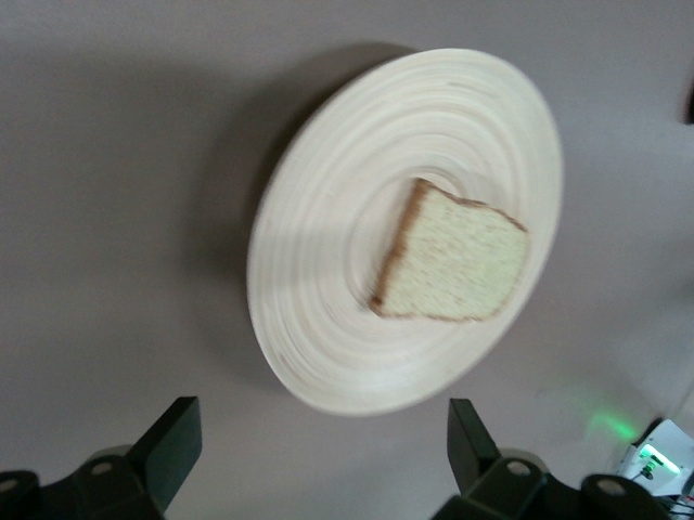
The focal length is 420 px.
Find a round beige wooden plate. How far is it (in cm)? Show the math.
Pixel: (453, 118)
Edges: (300, 398), (506, 63)
Size in the image = sqrt((506 - 300)^2 + (398 - 63)^2) = 393 px
Physical size ≈ 29.8 cm
Distance from the camera = focal length * physical size / size in the image = 420 * 29.8 / 393 = 31.8 cm
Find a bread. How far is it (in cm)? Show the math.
Pixel: (453, 262)
Edges: (432, 317), (477, 201)
Size in the image = sqrt((477 - 432)^2 + (317 - 201)^2) = 124 px
Physical size ≈ 11.0 cm
Distance from the camera = focal length * physical size / size in the image = 420 * 11.0 / 124 = 37.3 cm
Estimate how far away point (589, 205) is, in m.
0.50
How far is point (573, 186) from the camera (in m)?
0.47
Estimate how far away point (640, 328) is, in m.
0.75
